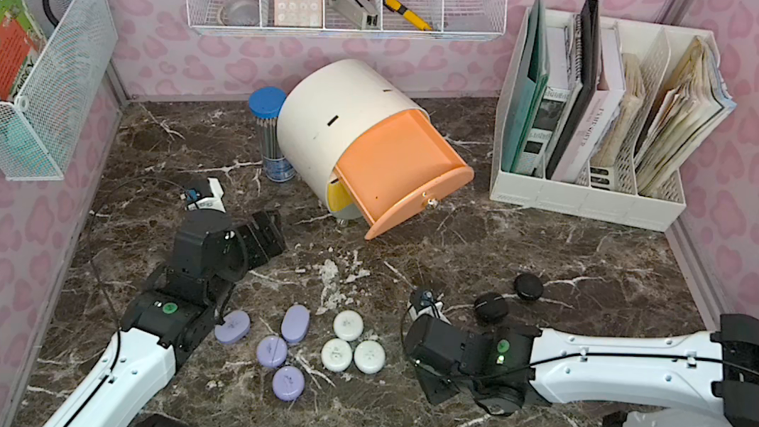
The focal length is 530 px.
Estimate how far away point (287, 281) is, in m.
0.945
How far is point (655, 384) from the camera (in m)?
0.477
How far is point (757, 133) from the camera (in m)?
0.905
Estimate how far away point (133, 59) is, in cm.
119.2
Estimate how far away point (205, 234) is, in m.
0.603
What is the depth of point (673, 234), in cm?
101.8
